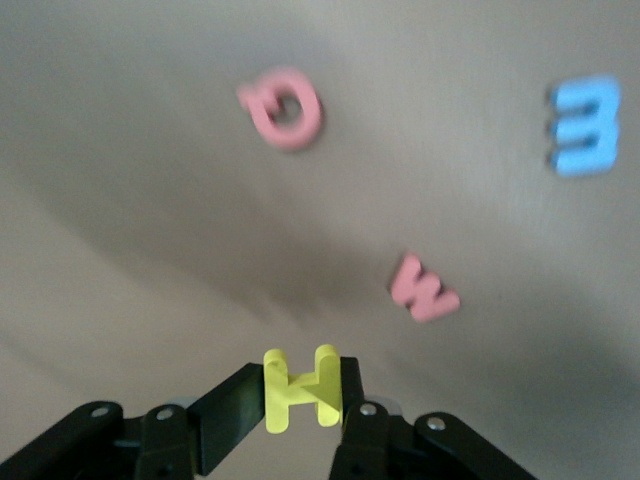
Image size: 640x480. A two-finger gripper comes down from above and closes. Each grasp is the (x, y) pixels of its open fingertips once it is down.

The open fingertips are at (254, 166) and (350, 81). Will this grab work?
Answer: Yes

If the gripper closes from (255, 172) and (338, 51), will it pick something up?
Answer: Yes

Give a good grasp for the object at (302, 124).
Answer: [[282, 167], [292, 50]]

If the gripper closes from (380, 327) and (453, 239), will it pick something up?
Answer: Yes

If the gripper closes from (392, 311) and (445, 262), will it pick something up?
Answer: Yes

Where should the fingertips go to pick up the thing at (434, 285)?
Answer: [[390, 319], [453, 259]]

